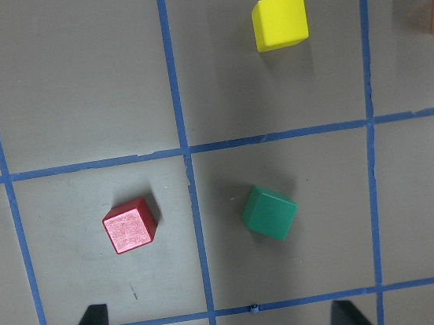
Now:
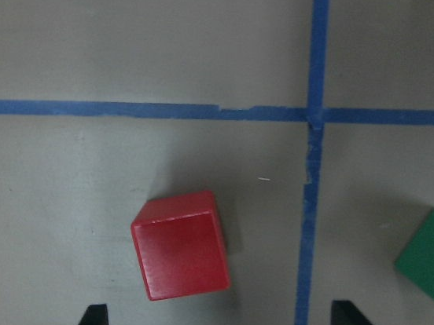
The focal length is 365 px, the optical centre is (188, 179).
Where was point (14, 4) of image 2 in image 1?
[26, 124]
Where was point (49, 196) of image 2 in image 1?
[60, 216]
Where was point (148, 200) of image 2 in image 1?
[111, 208]
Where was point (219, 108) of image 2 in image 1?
[138, 156]
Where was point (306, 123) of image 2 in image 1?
[182, 155]
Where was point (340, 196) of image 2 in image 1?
[206, 188]
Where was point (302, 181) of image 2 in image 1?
[186, 184]
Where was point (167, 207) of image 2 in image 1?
[120, 209]
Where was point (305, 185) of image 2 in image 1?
[188, 186]
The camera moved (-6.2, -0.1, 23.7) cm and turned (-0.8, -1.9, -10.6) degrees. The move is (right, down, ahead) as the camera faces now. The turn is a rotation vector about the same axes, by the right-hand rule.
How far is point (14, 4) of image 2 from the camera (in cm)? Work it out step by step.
In image 1: (26, 124)
Lens distortion: small
Without the rotation = (26, 124) rotated by (0.8, 1.9, 10.6) degrees = (53, 92)
Disparity in y = 92 - 4 = 88 px
Pixels from centre = 92 - 179 = -87 px
Depth = (focal length * move down - pixels from centre * move ahead) / disparity = (365 * (-0.1) - (-87) * 23.7) / 88 = (-36.5 - (-2061.9)) / 88 = 2025.4 / 88 = 23.0 cm
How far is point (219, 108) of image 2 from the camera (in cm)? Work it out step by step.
In image 1: (138, 156)
Lens distortion: small
Without the rotation = (138, 156) rotated by (0.8, 1.9, 10.6) degrees = (156, 143)
Disparity in x = 156 - 219 = -63 px
Pixels from centre = 156 - 188 = -32 px
Depth = (focal length * move right - pixels from centre * move ahead) / disparity = (365 * (-6.2) - (-32) * 23.7) / (-63) = (-2263 - (-758.4)) / (-63) = -1504.6 / (-63) = 23.9 cm
